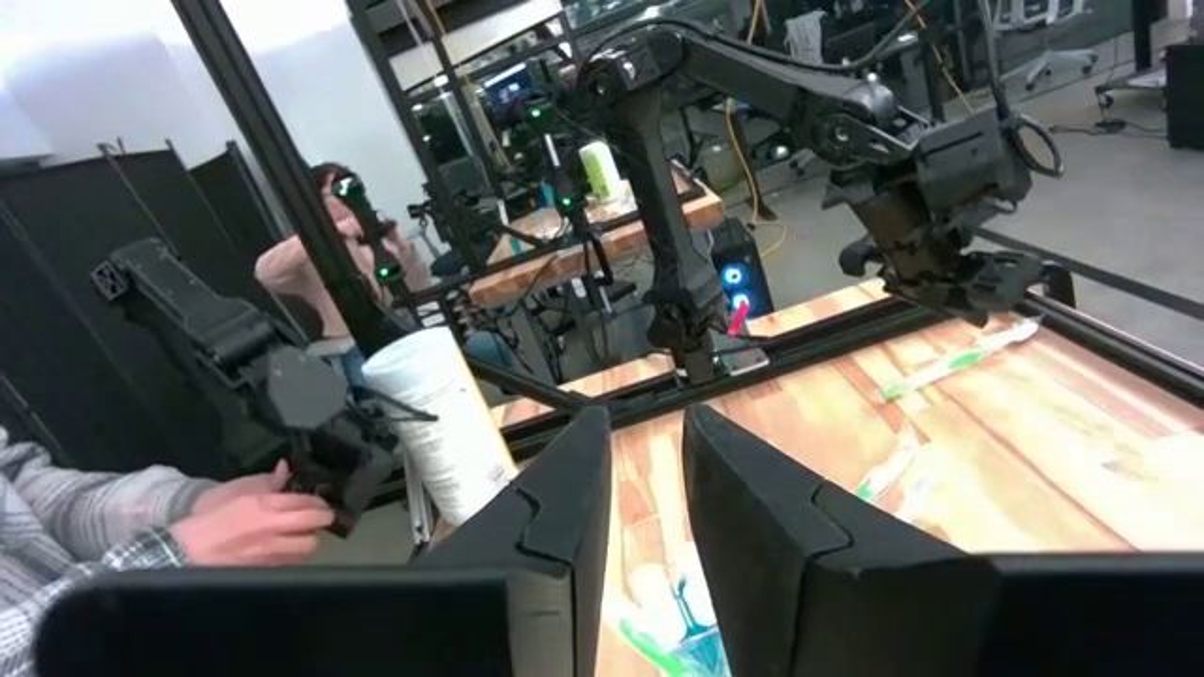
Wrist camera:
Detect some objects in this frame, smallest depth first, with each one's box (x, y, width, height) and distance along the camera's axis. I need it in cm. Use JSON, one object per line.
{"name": "green marker", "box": [854, 425, 66, 79], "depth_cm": 54.0}
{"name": "green marker", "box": [880, 320, 160, 82], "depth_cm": 64.7}
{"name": "white paper towel roll", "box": [363, 327, 154, 200], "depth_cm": 67.2}
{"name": "black computer tower", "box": [1164, 43, 40, 107], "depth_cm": 252.2}

